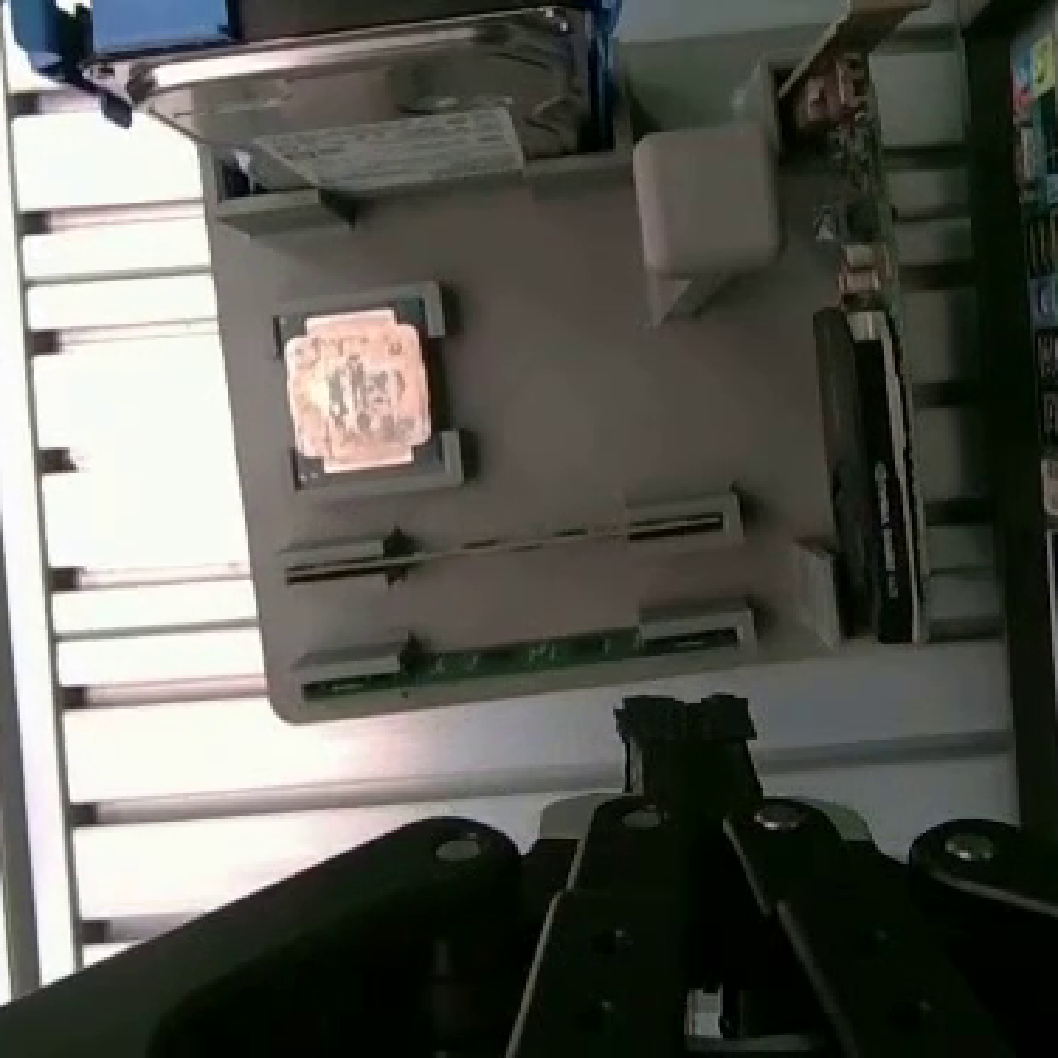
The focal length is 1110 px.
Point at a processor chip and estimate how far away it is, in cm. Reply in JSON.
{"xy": [361, 403], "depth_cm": 34.8}
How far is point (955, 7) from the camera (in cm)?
36.0
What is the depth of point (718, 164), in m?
0.23
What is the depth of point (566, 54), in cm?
24.0
